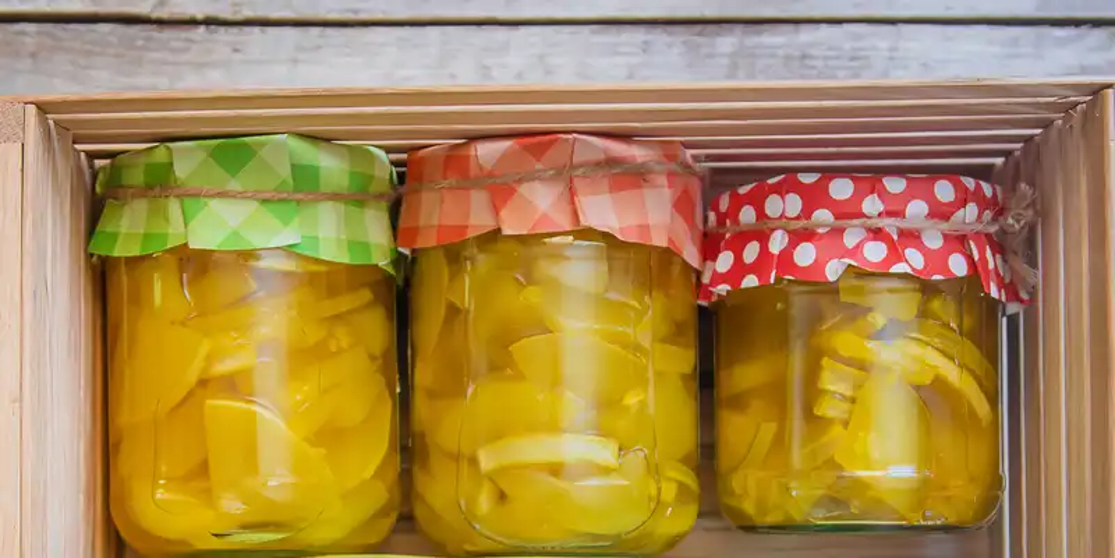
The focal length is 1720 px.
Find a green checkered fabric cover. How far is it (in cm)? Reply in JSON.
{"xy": [251, 215], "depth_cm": 50.6}
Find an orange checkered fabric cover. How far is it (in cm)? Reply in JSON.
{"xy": [551, 193], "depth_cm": 50.7}
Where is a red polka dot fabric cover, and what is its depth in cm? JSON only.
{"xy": [853, 243], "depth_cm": 51.3}
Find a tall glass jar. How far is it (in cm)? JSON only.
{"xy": [857, 352], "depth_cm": 51.8}
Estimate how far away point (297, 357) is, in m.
0.514
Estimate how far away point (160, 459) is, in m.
0.513
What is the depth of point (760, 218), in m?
0.523
